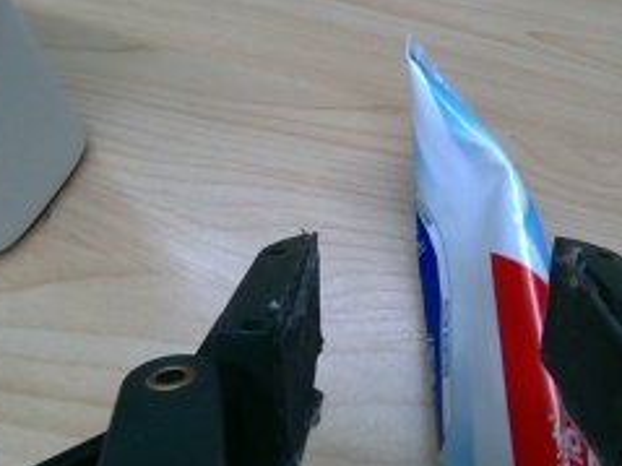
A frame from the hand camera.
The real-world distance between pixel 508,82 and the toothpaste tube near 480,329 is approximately 0.130 meters.
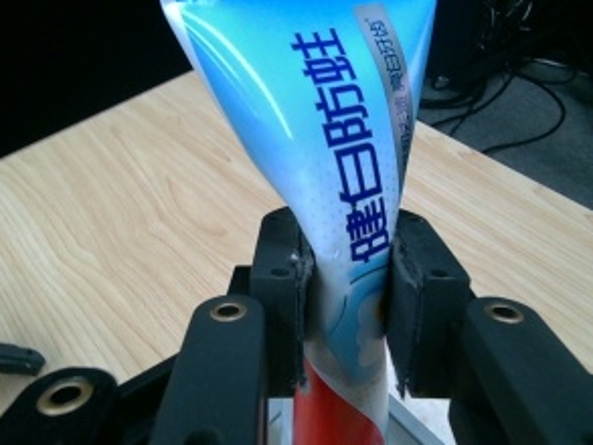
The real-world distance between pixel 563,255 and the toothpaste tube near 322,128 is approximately 0.324 meters.
